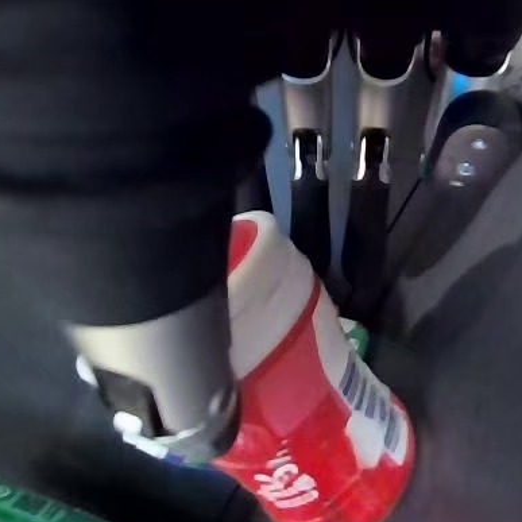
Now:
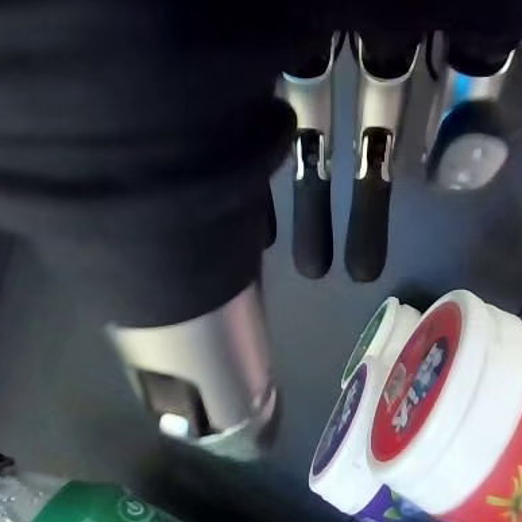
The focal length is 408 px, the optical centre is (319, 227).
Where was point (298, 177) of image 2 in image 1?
on the gripper
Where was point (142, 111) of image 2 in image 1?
on the gripper
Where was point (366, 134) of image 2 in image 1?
on the gripper
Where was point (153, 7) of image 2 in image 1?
on the gripper
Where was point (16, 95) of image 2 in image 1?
on the gripper
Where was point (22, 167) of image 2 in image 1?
on the gripper
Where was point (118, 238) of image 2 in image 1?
on the gripper
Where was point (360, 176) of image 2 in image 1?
on the gripper
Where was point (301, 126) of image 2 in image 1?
on the gripper
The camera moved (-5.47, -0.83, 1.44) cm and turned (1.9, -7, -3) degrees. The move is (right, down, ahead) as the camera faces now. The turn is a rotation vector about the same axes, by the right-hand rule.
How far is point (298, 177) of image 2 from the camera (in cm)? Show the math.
Same point in image 1: it moves with the camera, so can't triangulate
Estimated depth ~ 14.4 cm
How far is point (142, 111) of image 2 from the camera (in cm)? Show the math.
Same point in image 1: it moves with the camera, so can't triangulate
Estimated depth ~ 4.9 cm
